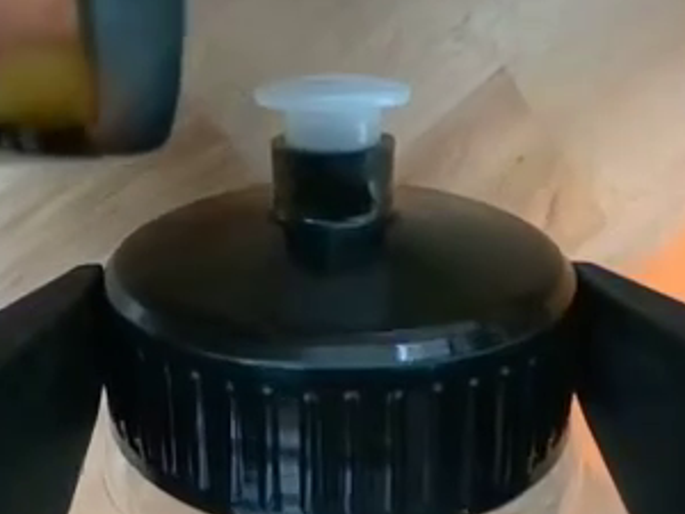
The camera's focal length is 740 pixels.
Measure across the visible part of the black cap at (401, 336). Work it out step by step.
Physical span ≈ 5.6 cm
Endpoints: (106, 336), (569, 336)
Apparent span = 569 - 106 = 463 px
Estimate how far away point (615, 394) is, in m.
0.091
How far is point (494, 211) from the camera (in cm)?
10.7
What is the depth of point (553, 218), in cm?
14.8
